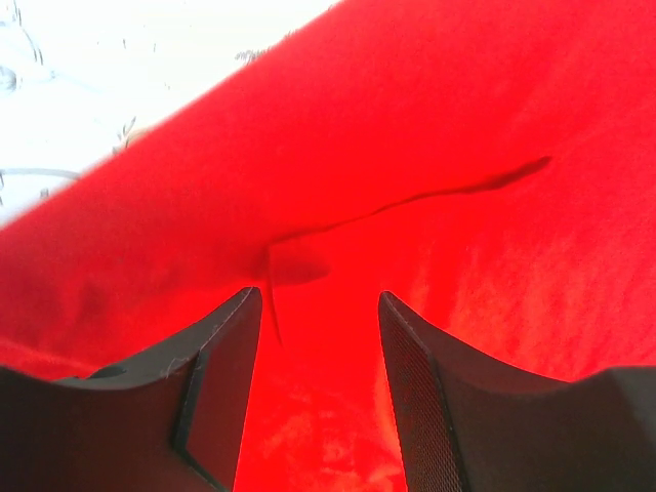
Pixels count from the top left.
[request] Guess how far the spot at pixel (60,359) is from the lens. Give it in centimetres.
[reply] 17.5
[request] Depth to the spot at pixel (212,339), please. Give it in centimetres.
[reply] 9.4
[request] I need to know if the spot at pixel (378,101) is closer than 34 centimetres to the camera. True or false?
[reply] true
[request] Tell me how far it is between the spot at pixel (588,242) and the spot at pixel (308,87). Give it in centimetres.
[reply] 18.8
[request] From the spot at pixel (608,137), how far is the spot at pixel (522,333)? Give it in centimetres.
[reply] 12.4
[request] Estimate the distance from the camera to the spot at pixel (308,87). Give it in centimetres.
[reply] 15.5
